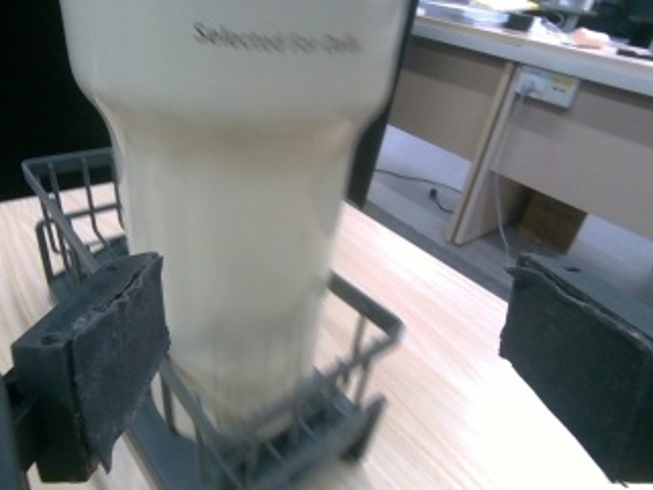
Checking point (419, 125) against point (235, 170), the farther from the camera turns out to be point (419, 125).
From the viewpoint of this photo, point (372, 348) is 6.9 in away.
From the lens, the tumbler near (241, 205) is about 5.1 in away.
The estimated distance from the tumbler near (241, 205) to point (419, 125) is 69.3 in.
The distance from the camera to point (435, 290) is 15.2 in.
Point (584, 160) is at a depth of 55.8 in.
